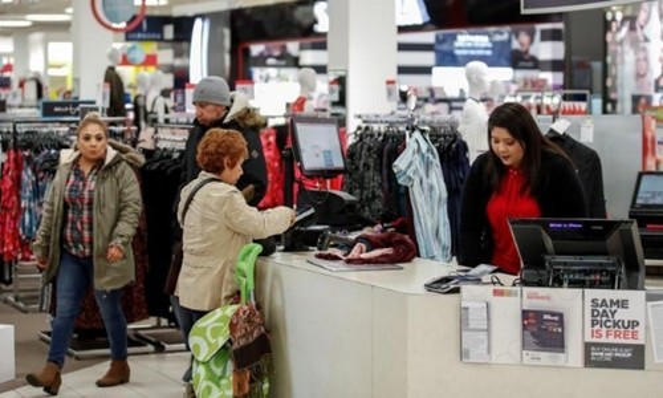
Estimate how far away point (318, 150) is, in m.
6.54
